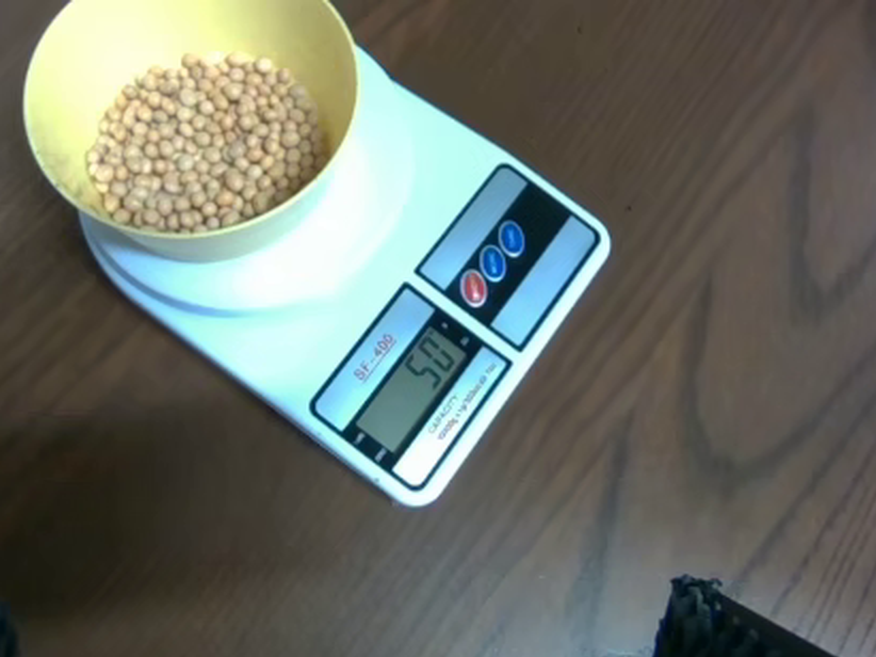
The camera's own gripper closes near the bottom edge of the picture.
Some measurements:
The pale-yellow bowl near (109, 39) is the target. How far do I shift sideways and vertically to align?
90 mm left and 75 mm up in the gripper's own frame.
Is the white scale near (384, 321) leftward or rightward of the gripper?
Right for the white scale.
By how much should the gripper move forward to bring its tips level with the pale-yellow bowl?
I'd say 231 mm.
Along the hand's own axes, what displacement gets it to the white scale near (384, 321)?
The hand-frame displacement from the fingertips to the white scale near (384, 321) is 18 mm right, 29 mm down and 194 mm forward.
